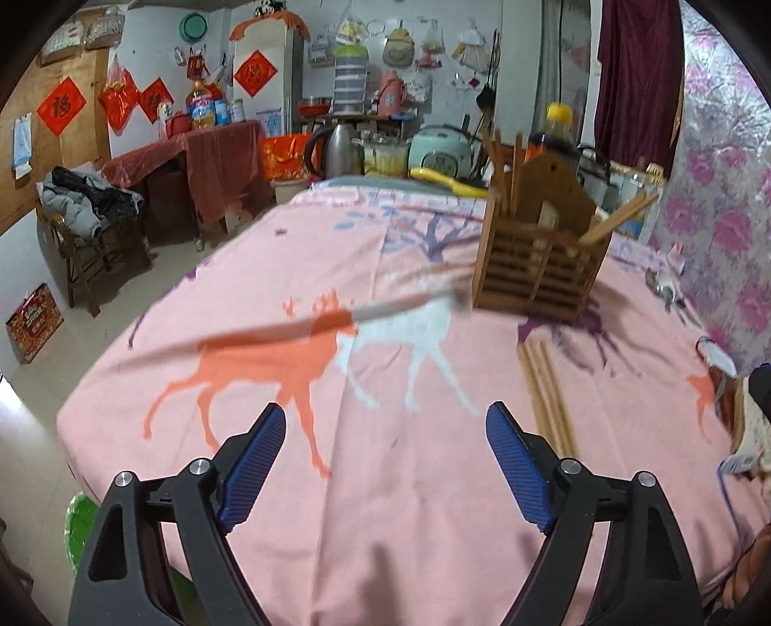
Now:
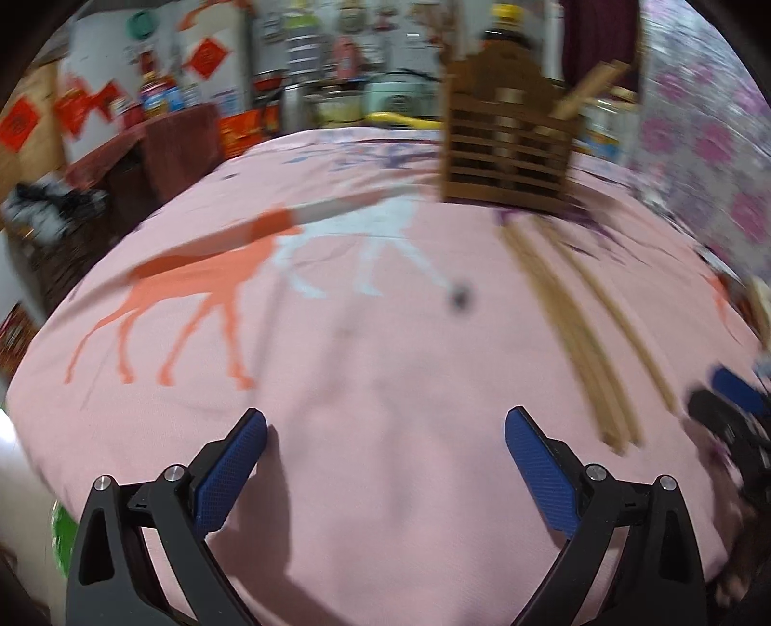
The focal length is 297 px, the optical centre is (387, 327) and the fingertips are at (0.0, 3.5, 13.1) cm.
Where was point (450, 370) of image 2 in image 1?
[464, 477]
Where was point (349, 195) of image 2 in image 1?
[397, 298]
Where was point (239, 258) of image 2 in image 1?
[306, 354]
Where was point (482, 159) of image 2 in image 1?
[513, 276]
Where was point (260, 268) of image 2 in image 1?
[326, 369]
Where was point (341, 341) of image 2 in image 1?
[392, 448]
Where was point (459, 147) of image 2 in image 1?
[494, 264]
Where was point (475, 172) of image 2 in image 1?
[506, 286]
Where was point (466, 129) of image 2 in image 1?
[503, 248]
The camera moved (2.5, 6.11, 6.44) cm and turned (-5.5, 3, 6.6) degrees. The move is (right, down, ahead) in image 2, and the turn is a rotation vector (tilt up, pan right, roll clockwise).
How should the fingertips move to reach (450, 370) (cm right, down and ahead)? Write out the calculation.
Match in image 1: (464, 477)
Lens distortion: too large to triangulate
Depth by eye ≈ 13.7 cm
Right of the camera = (x − centre x) × depth ÷ focal length = (450 − 387) × 13.7 ÷ 297 = 2.9 cm
Down from the camera = (y − centre y) × depth ÷ focal length = (370 − 327) × 13.7 ÷ 297 = 2.0 cm
From the fingertips = (right, down, depth) − fingertips = (2.9, 2.0, 13.7) − (0.0, 3.5, 13.1) = (2.9, -1.5, 0.6) cm
Is that point where the fingertips would close? maybe
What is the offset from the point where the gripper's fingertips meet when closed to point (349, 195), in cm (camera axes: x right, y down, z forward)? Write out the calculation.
Match in image 1: (397, 298)
Lens distortion: too large to triangulate
Depth by eye ≈ 26.5 cm
Right of the camera ≈ -3.7 cm
Down from the camera ≈ -12.8 cm
From the fingertips = (right, down, depth) − fingertips = (-3.7, -12.8, 26.5) − (0.0, 3.5, 13.1) = (-3.7, -16.3, 13.4) cm
Is that point where the fingertips would close? no
